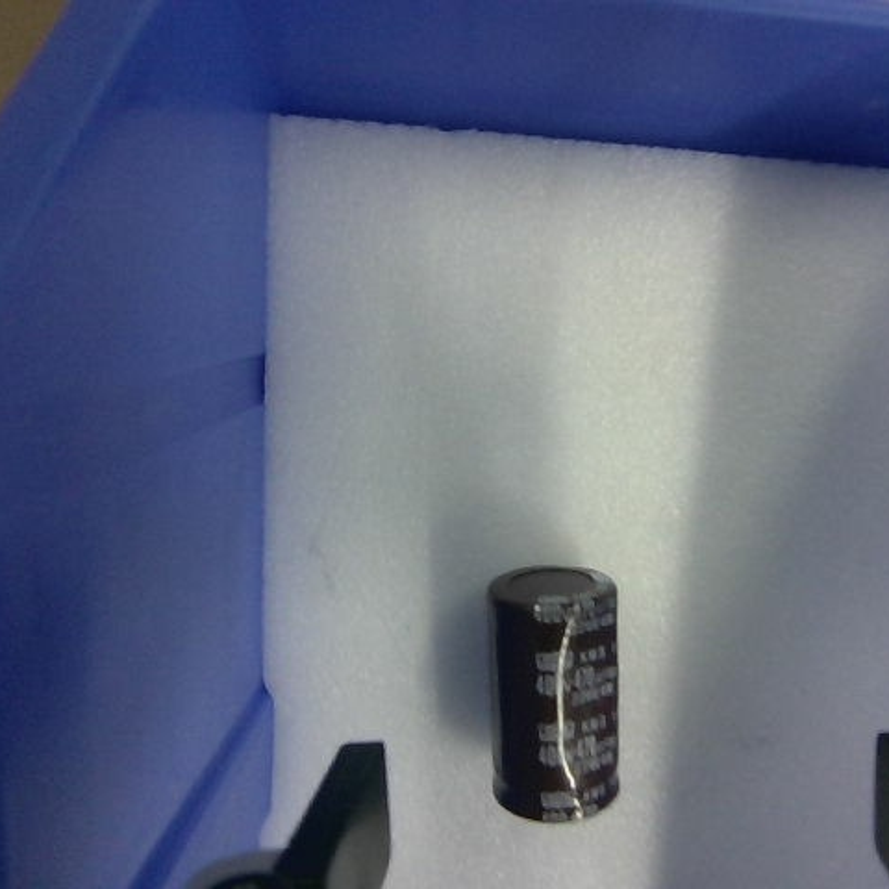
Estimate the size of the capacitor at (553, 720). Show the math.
Real span ≈ 5.9 cm
Edges: (553, 567), (553, 821)
Span in the image = 821 - 567 = 254 px
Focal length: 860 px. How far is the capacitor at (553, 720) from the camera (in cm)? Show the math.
Distance = focal length · real span / span in the image = 860 · 5.9 / 254 = 20.0 cm
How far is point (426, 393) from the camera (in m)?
0.213
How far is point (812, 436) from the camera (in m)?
0.221
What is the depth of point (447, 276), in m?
0.208
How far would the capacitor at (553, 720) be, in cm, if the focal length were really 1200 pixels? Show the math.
Distance = focal length · real span / span in the image = 1200 · 5.9 / 254 = 27.9 cm
